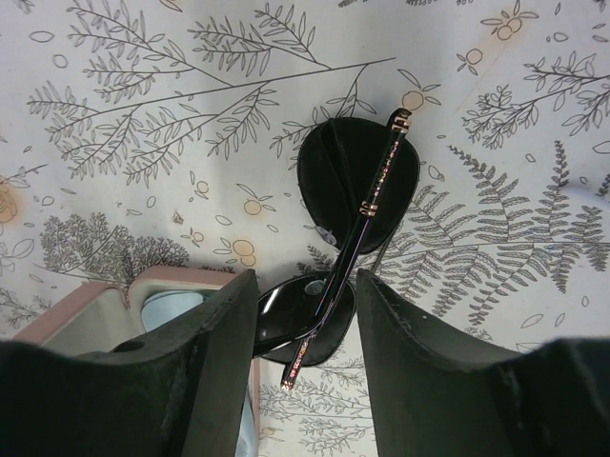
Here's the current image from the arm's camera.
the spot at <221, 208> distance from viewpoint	18.8 cm
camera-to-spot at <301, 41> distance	15.0 cm
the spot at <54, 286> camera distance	22.5 cm
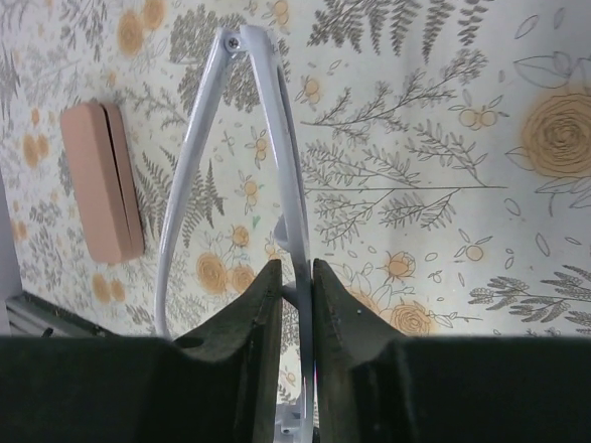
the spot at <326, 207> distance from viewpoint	28.1 cm
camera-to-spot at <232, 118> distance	31.6 cm
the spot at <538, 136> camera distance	19.8 cm
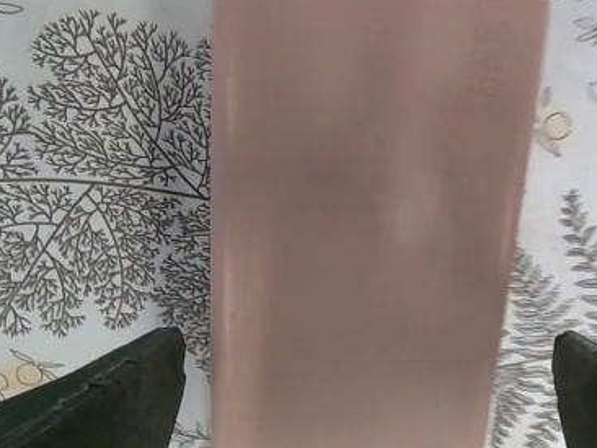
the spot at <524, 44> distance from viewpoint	12.9 cm
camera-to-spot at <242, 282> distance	14.1 cm
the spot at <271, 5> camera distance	12.6 cm
